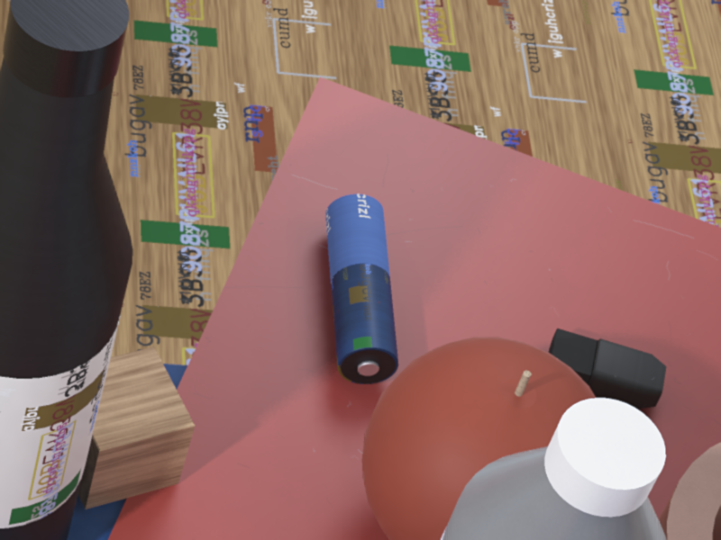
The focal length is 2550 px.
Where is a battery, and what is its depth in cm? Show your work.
Pixel: (360, 290)
Edge pixels: (332, 291), (390, 286)
Apparent span = sqrt((390 - 332)^2 + (291 - 286)^2) = 58 px
True span: about 2.0 cm
Distance = focal length * true span / apparent span = 2550 * 2.0 / 58 = 87.9 cm
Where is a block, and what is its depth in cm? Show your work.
Pixel: (136, 432)
Edge pixels: (127, 496), (160, 360)
Apparent span = sqrt((160 - 127)^2 + (496 - 360)^2) = 140 px
True span: about 4.6 cm
Distance = focal length * true span / apparent span = 2550 * 4.6 / 140 = 83.8 cm
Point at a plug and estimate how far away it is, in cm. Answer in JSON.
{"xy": [612, 368], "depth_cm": 89.4}
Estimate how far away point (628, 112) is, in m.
1.941
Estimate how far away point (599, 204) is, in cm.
96.2
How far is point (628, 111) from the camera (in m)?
1.942
